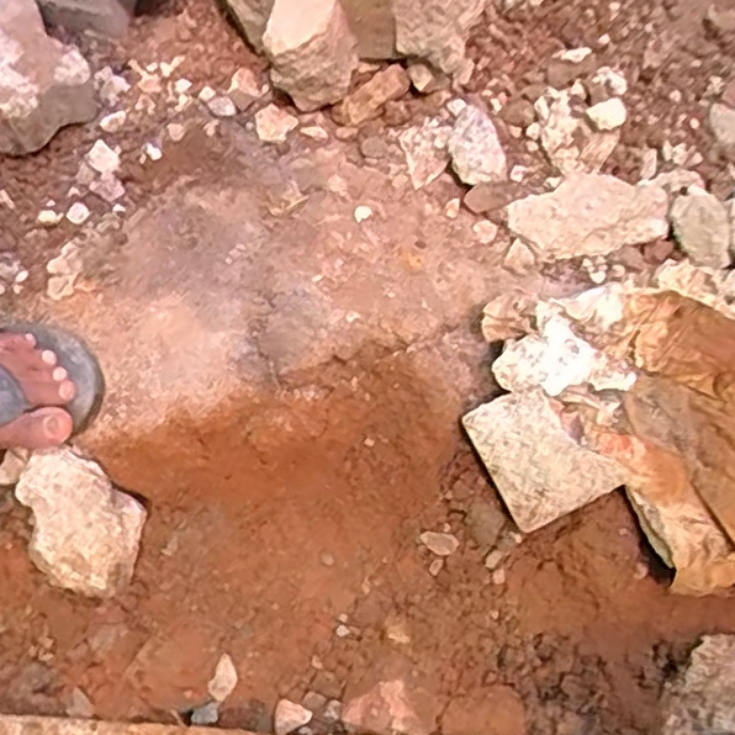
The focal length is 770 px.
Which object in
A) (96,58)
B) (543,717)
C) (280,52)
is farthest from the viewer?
(96,58)

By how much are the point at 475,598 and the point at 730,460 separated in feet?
0.803

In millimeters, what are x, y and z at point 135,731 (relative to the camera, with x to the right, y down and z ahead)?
(-177, 277, 585)

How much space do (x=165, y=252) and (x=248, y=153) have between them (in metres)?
0.134

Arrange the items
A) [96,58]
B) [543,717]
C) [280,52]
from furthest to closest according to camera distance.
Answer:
[96,58]
[280,52]
[543,717]

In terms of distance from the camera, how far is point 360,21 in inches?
28.92

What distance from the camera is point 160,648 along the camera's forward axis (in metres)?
0.642

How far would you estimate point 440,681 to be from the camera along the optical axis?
626 millimetres

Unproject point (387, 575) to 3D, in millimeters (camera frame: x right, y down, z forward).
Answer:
(18, 180, 666)

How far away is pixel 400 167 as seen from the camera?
746 millimetres

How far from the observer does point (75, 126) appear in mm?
782

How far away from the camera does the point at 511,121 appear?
760 millimetres

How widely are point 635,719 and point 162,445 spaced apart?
0.441m

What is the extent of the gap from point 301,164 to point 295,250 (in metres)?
0.113

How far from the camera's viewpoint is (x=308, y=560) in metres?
0.672

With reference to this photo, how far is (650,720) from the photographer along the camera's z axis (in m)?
0.624

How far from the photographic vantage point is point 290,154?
2.455ft

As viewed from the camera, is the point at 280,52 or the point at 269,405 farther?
the point at 280,52

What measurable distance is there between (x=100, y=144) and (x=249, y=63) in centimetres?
17.9

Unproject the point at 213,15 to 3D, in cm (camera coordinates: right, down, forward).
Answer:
(-17.0, -39.0, 85.2)

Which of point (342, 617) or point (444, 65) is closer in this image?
point (342, 617)

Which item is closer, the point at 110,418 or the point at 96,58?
the point at 110,418

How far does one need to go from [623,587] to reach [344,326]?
31.6 cm
